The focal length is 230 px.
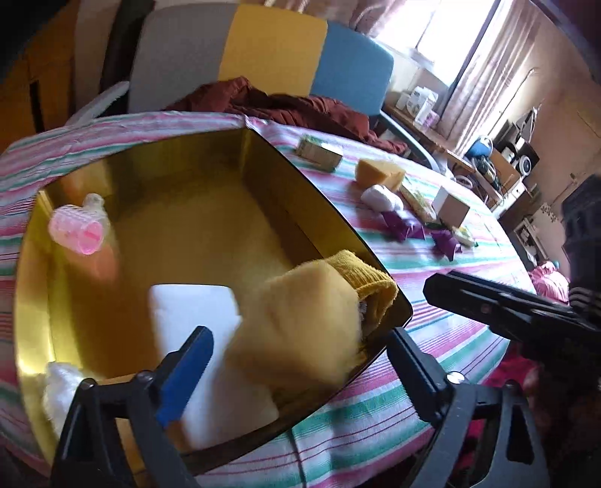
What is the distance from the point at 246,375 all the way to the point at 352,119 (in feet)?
2.156

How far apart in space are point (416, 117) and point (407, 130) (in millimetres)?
161

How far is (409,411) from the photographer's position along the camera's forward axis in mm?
163

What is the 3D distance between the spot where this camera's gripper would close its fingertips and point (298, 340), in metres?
0.026

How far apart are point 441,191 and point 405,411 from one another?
16.17 inches

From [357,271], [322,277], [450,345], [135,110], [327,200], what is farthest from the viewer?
[135,110]

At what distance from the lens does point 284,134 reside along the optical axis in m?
0.379

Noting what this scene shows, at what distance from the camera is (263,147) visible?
24.1 cm

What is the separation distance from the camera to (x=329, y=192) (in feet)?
1.021

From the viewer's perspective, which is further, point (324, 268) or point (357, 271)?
point (357, 271)

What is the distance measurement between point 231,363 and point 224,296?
49 mm

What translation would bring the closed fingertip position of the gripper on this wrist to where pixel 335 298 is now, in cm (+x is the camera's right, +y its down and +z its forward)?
(1.8, -1.7, -1.9)

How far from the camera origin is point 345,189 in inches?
13.05

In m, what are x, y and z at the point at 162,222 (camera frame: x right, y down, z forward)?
(-0.138, -0.040, 0.202)

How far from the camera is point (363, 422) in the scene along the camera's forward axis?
151mm

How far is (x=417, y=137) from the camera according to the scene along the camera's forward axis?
95.0 centimetres

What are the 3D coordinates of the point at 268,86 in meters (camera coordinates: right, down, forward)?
(-0.122, -0.707, 0.721)

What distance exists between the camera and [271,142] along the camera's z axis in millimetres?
359

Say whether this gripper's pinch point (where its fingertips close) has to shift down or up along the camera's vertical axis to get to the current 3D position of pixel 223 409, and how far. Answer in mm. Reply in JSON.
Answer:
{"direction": "down", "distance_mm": 47}

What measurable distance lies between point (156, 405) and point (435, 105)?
1.931 metres

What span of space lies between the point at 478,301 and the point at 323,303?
0.082 meters

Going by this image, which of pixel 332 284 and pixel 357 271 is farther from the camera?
pixel 357 271

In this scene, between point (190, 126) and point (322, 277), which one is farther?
point (190, 126)

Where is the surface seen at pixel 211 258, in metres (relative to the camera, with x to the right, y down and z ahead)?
(-0.078, -0.003, 0.198)

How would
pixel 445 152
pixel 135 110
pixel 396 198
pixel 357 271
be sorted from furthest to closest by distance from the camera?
pixel 445 152, pixel 135 110, pixel 396 198, pixel 357 271

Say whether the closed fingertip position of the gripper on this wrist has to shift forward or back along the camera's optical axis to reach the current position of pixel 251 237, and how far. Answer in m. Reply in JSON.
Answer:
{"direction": "forward", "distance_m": 0.094}

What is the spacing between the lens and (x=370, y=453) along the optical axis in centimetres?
13.6
